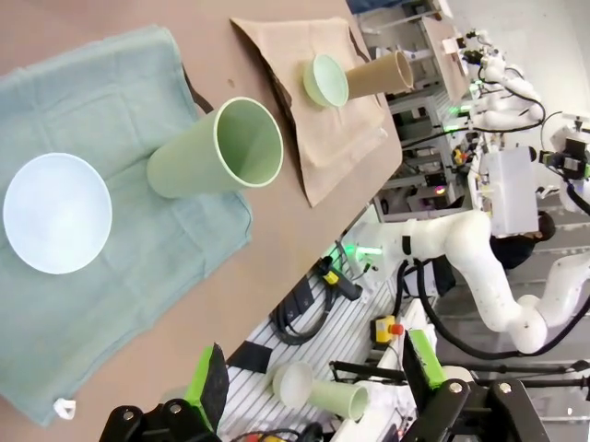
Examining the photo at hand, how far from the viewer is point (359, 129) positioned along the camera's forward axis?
77.3cm

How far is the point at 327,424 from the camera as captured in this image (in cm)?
84.1

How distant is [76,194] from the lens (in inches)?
11.01

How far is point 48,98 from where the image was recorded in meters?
0.279

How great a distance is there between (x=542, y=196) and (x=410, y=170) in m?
1.357

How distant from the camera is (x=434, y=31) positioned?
6.022ft

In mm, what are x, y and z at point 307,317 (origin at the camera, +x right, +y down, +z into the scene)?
(32, 229, 824)

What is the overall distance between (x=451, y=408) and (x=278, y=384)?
2.191 feet

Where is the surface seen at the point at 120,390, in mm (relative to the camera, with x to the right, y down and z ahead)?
(-211, 199, 333)

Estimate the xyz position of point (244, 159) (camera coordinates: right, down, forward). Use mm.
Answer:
(-55, -74, 364)

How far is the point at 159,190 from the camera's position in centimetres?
38.2

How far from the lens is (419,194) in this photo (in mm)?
3334

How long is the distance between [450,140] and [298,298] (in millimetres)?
1923

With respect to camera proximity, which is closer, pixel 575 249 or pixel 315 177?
pixel 315 177

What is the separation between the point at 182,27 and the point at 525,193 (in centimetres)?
247.9

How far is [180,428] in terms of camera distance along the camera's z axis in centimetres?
8.8

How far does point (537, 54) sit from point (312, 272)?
4.905 metres

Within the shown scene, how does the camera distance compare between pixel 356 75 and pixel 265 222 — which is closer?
pixel 265 222

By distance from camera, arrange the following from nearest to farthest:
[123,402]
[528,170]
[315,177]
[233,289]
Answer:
[123,402]
[233,289]
[315,177]
[528,170]

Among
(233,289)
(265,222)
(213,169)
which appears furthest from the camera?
(265,222)

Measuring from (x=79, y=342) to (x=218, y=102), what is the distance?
38.1 centimetres

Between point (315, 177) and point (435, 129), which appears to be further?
point (435, 129)

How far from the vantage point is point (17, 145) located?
257 millimetres
